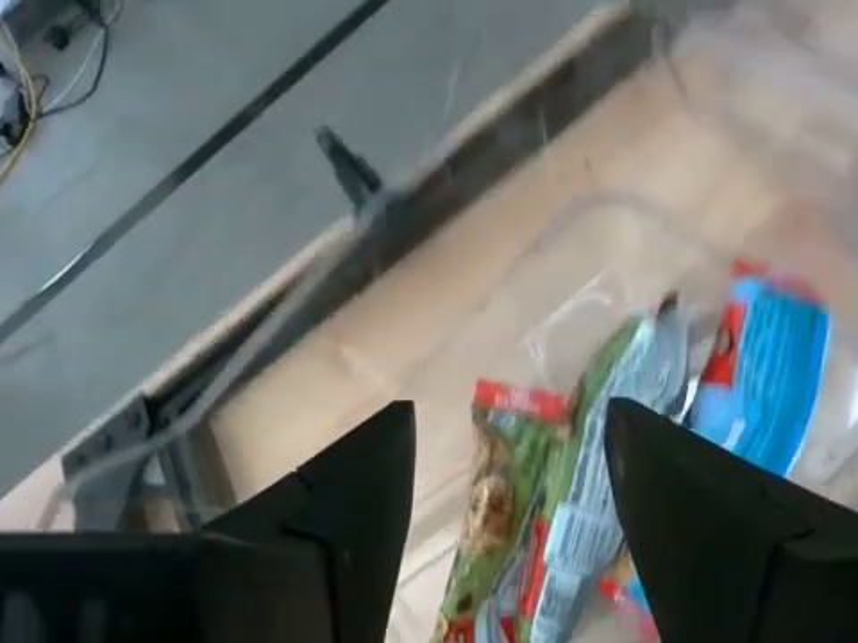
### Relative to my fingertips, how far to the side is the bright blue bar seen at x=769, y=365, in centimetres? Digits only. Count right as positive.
9.0

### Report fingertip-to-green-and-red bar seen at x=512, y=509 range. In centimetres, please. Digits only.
11.2

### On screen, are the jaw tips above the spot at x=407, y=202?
no

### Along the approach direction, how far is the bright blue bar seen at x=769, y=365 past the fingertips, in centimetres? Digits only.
7.6

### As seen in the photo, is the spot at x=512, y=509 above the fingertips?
no

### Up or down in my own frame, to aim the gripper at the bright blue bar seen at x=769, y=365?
down

